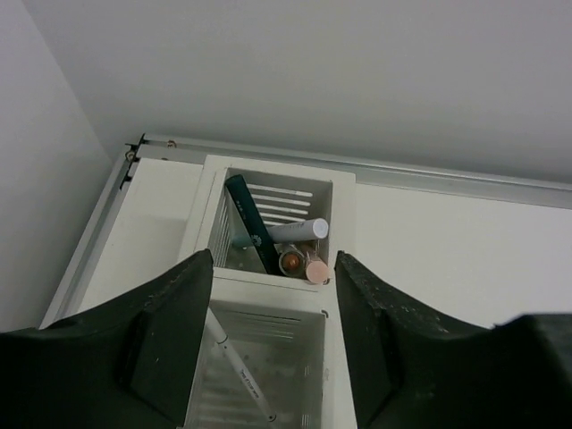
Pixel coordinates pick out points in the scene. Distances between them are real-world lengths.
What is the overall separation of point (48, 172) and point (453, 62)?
1.515ft

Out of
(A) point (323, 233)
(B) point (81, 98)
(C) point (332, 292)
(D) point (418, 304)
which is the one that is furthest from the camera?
(B) point (81, 98)

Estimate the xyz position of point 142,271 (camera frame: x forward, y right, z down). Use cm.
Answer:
(33.5, -14.1, 5.4)

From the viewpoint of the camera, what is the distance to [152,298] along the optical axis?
0.094 meters

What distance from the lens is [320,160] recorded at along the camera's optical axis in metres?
0.442

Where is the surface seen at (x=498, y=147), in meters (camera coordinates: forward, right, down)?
(0.430, 0.259, -0.084)

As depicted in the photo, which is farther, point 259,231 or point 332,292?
point 259,231

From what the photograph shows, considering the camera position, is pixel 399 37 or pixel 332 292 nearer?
pixel 332 292

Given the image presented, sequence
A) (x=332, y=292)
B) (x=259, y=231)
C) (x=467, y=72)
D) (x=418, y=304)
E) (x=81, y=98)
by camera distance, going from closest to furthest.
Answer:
(x=418, y=304)
(x=332, y=292)
(x=259, y=231)
(x=467, y=72)
(x=81, y=98)

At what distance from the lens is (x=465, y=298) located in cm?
34.0

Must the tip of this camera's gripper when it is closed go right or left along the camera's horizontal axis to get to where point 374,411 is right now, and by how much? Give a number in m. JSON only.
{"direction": "right", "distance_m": 0.027}

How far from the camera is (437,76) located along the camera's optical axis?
364 millimetres

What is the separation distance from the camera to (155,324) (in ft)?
0.284

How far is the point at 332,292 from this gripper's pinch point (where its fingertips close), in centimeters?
6.6

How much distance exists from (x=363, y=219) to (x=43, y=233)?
0.369m

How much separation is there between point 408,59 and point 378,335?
0.346 meters

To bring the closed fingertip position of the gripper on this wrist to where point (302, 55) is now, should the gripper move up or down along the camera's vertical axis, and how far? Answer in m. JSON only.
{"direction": "up", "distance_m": 0.183}

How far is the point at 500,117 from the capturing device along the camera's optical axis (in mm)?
396

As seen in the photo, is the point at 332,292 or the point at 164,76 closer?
the point at 332,292

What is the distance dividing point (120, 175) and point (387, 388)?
442 millimetres

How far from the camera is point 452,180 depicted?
435 millimetres

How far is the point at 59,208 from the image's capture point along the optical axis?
0.429 m

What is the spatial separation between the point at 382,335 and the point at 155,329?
2.16 inches

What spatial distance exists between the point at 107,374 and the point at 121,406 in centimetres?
1.1

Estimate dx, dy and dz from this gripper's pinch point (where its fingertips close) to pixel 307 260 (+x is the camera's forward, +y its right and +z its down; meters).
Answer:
(0.060, 0.017, 0.009)

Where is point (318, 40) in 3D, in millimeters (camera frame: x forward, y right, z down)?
(346, 29, -173)

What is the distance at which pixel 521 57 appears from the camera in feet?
1.113
